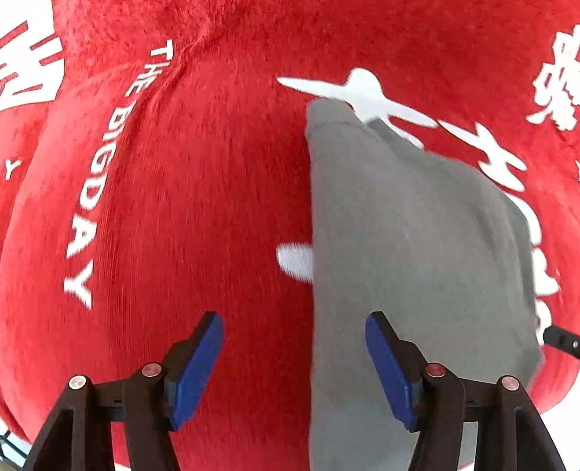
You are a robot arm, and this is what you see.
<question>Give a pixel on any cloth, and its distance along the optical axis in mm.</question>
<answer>x=414, y=236, 197 millimeters</answer>
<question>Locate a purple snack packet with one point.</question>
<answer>no purple snack packet in this image</answer>
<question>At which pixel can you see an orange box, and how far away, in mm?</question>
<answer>orange box not visible</answer>
